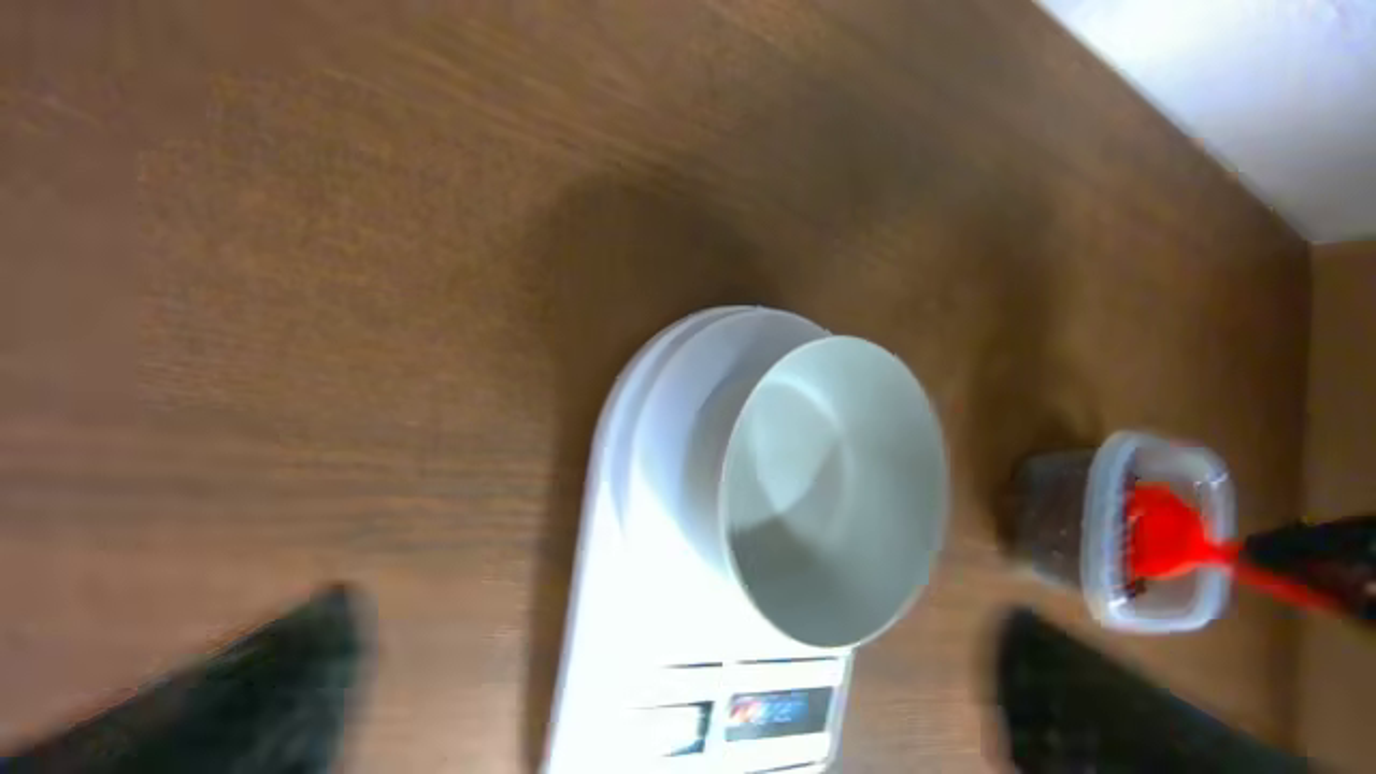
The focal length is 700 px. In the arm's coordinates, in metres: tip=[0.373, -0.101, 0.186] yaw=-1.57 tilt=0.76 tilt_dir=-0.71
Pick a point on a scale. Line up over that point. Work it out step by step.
Scale: at (691, 695)
Going straight down, the gripper lands at: (406, 514)
Error right in the picture ~ 0.119 m
Error up in the picture ~ -0.082 m
Picture right, in the arm's axes = (cos(yaw), sin(yaw)) = (cos(-1.57), sin(-1.57)) = (0.001, -1.000)
Picture up, in the arm's axes = (-sin(yaw), cos(yaw)) = (1.000, 0.001)
Move = error right * picture right + error up * picture up = 0.119 * (0.001, -1.000) + (-0.082) * (1.000, 0.001) = (-0.082, -0.119) m
New position = tip + move = (0.373, -0.101) + (-0.082, -0.119) = (0.291, -0.220) m
Distance to move = sqrt((-0.082)**2 + (-0.119)**2) = 0.145 m
Lined up before the move (within 0.02 m)? 0.145 >= 0.02, so no
